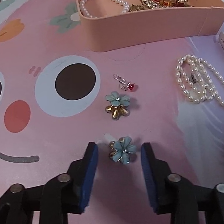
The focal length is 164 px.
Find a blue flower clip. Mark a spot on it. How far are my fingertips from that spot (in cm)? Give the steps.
Where the fingertips would meet: pixel (119, 144), depth ≈ 13.1 cm
Blue flower clip: pixel (123, 149), depth ≈ 12.5 cm
Forward = object depth - fingertip depth = 12.5 - 13.1 = -0.6 cm
Right of the fingertips ≈ 0.3 cm
Down from the fingertips ≈ 0.2 cm
Total distance = sqrt(forward^2 + right^2 + down^2) = sqrt((-0.6)^2 + 0.3^2 + 0.2^2) = 0.7 cm
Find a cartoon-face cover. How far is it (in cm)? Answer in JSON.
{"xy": [17, 107], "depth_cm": 14.4}
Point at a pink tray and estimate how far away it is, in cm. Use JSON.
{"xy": [151, 19], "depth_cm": 14.4}
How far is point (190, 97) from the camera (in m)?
0.147
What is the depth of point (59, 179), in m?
0.073
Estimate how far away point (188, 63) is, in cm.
16.1
